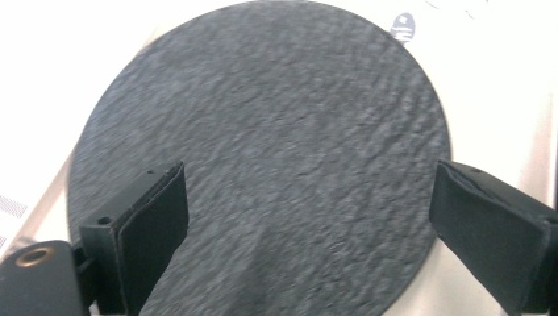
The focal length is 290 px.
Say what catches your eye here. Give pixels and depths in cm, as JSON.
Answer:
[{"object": "round dark plate", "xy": [263, 144], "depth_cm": 16.7}]

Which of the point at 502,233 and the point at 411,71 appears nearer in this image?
the point at 502,233

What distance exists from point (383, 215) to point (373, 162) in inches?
1.12

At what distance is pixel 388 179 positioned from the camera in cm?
15.1

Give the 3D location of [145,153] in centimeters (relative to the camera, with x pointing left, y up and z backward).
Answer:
(8.2, 0.3, -17.3)

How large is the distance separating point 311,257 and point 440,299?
62 millimetres

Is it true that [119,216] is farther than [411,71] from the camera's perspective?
No

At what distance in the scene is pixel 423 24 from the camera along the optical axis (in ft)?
0.62

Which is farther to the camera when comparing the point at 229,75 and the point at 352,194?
the point at 229,75

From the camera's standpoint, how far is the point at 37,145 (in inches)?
8.51

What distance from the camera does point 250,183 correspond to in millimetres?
159

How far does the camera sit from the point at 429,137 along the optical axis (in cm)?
15.5

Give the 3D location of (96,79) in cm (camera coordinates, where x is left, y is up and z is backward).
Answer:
(15.0, 6.4, -23.2)

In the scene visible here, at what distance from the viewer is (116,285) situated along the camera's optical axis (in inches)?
2.43

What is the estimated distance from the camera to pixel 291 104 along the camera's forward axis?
0.17 meters

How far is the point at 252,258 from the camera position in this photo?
14.5 cm

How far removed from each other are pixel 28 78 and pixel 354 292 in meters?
0.31

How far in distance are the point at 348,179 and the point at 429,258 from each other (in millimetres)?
54
